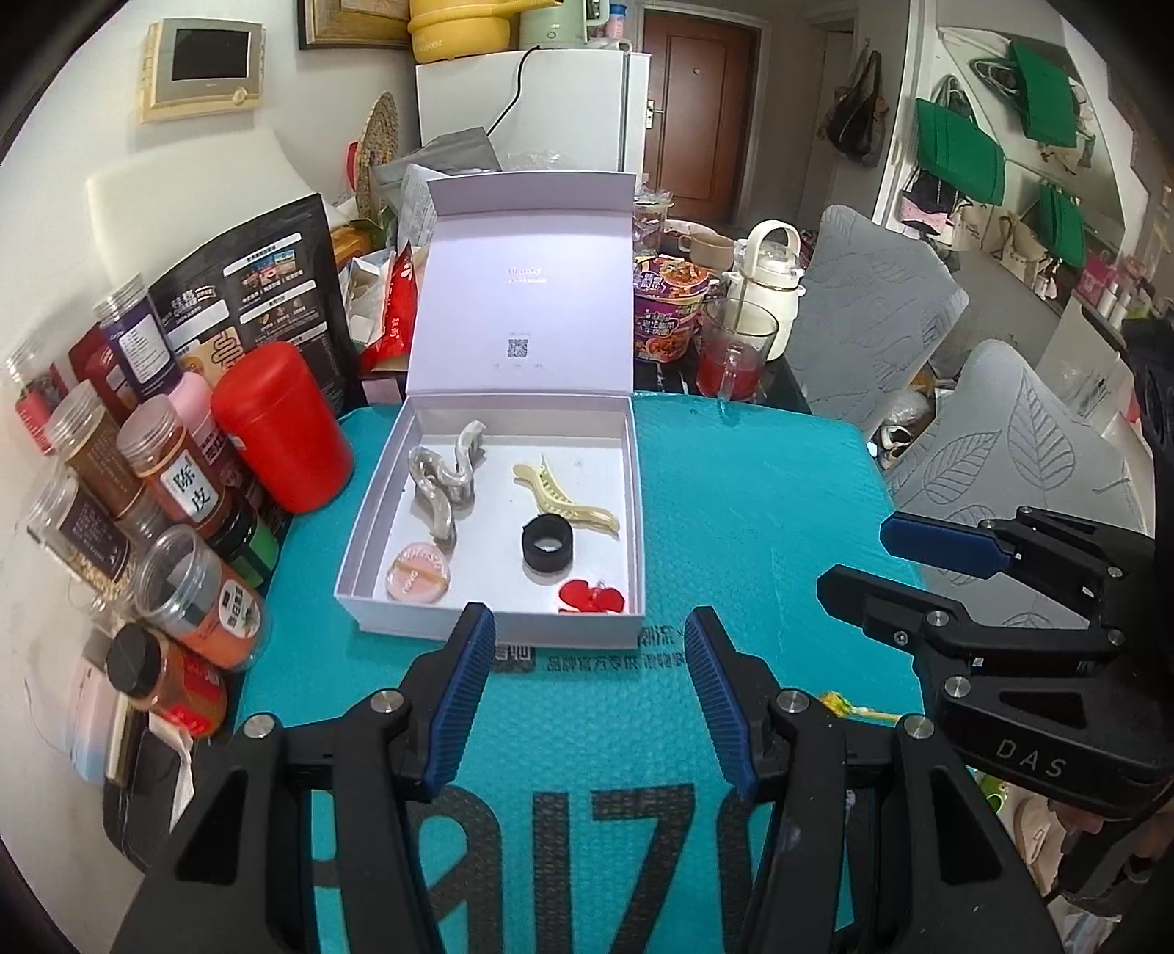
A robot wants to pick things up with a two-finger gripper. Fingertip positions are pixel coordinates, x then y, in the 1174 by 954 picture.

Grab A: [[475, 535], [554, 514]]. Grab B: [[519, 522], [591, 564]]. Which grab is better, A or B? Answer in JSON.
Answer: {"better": "B", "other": "slips"}

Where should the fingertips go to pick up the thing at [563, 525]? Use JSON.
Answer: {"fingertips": [[511, 553], [586, 546]]}

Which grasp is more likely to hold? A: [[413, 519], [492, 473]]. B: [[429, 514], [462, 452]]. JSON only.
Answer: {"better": "A", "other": "finger_hits_object"}

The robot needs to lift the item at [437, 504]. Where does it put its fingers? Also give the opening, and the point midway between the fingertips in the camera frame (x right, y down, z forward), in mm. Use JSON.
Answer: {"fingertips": [[406, 483], [487, 484]], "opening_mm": 78, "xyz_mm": [-126, -12, 397]}

